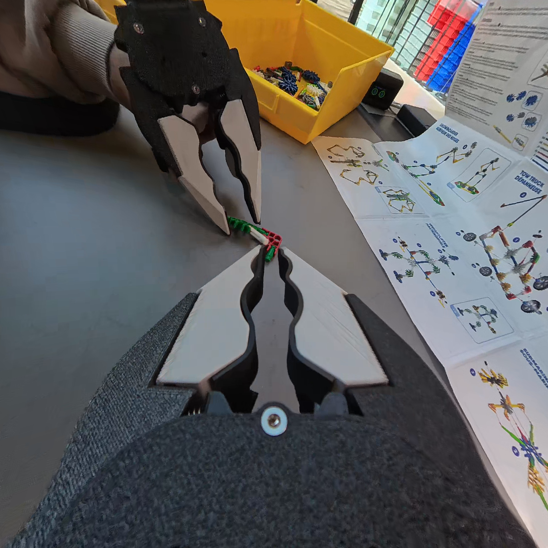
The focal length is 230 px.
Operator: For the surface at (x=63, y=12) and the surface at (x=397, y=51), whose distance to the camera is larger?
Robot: the surface at (x=397, y=51)
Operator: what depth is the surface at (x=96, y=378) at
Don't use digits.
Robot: one hundred forty-three millimetres
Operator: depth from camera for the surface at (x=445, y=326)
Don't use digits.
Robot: two hundred forty-two millimetres
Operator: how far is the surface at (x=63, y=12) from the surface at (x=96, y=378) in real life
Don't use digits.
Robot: two hundred ninety-seven millimetres
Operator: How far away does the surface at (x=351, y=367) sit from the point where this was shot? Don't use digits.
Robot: sixty-eight millimetres
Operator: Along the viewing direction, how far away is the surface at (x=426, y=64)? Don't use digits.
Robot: three thousand seven hundred forty-one millimetres
